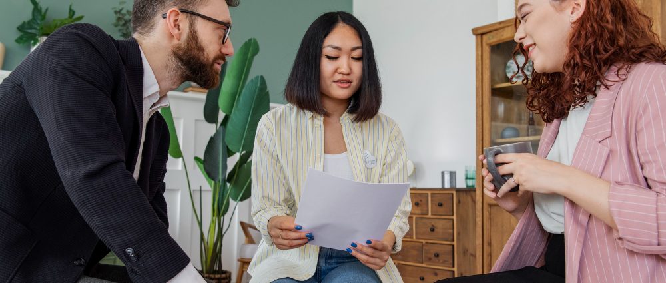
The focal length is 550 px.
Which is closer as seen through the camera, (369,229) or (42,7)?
(369,229)

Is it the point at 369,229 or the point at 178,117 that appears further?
the point at 178,117

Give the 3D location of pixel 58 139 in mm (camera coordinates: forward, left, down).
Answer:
(902, 452, -3)

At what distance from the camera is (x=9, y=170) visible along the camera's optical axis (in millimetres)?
970

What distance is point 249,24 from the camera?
4.92m

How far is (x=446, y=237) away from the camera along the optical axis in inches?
151

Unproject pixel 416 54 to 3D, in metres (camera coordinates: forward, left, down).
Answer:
(5.02, -0.77, -0.80)

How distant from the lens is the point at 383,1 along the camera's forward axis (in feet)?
17.9

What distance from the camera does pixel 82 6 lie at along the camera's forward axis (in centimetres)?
419

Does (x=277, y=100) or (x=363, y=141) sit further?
(x=277, y=100)

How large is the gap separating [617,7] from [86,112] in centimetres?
103

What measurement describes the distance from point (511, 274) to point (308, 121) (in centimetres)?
73

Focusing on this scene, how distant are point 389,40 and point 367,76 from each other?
12.4 ft

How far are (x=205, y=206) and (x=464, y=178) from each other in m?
2.12

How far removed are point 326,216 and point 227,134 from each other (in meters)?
2.28

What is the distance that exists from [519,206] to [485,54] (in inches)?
99.9

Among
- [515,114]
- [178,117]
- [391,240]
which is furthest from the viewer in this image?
[178,117]

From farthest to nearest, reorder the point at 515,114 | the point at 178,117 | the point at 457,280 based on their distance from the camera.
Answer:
the point at 178,117 > the point at 515,114 > the point at 457,280

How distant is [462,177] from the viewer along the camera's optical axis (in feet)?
14.7

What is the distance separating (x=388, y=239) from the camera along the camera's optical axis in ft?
4.97

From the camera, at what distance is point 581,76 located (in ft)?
3.67

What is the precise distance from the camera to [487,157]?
1.18m

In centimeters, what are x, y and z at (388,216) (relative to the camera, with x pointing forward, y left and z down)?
(137, -14, 19)
